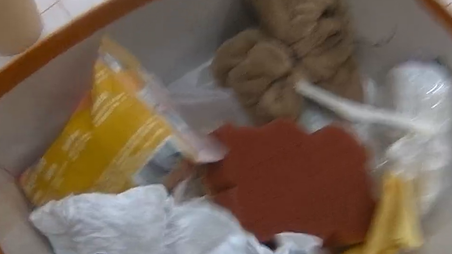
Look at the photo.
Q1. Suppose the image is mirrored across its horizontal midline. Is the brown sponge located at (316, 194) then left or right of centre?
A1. right

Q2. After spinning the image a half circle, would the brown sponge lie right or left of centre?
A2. left

